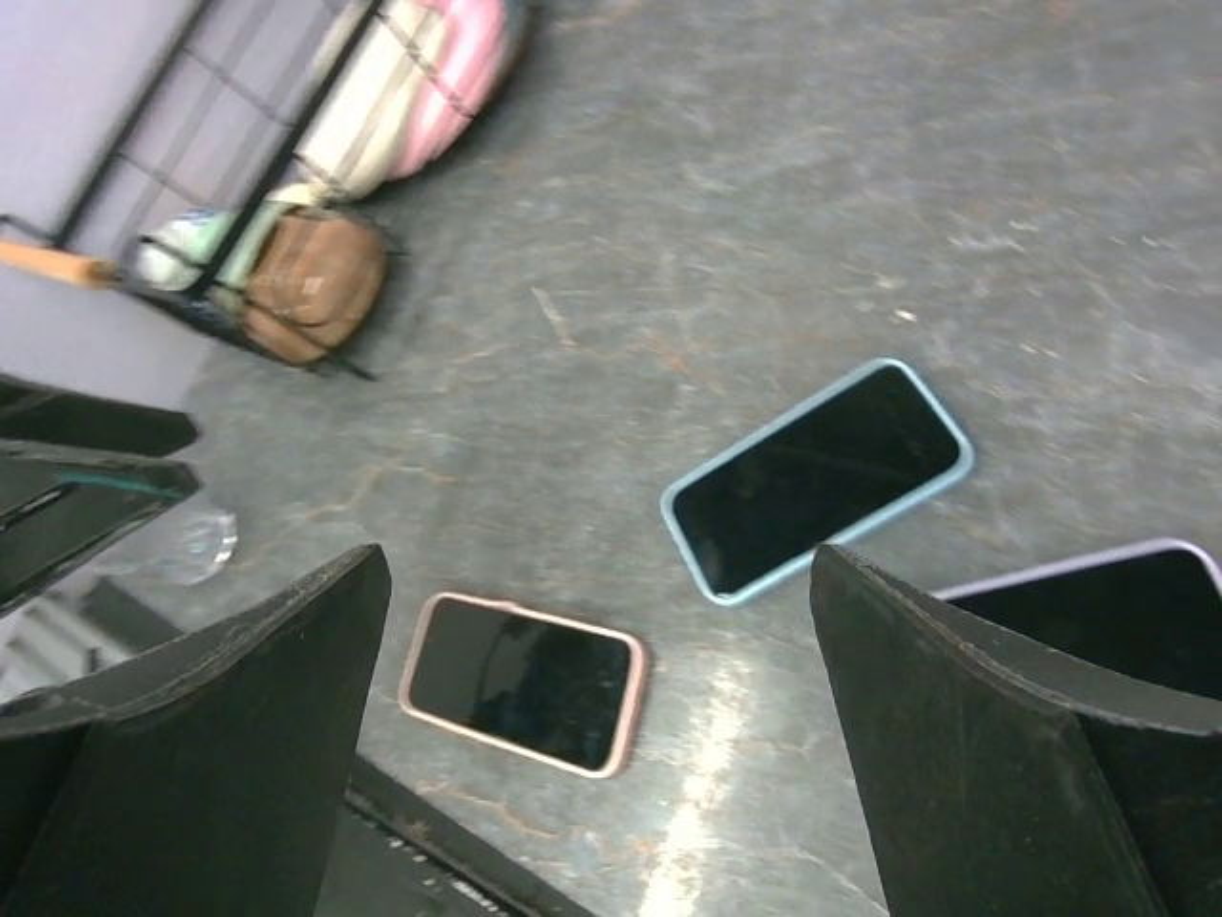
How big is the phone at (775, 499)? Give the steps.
Physical size ≈ 15.3 cm
Edge pixels: (681, 553), (942, 405)
Apparent size = √((942 − 681)² + (553 − 405)²) = 300 px
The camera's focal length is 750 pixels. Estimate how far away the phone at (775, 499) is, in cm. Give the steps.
Depth = focal length × physical size ÷ apparent size = 750 × 15.3 ÷ 300 = 38.2 cm
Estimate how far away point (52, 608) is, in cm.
66.3
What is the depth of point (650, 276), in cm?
49.9
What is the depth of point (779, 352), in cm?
43.6
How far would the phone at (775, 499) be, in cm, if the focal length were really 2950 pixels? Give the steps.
Depth = focal length × physical size ÷ apparent size = 2950 × 15.3 ÷ 300 = 150.4 cm
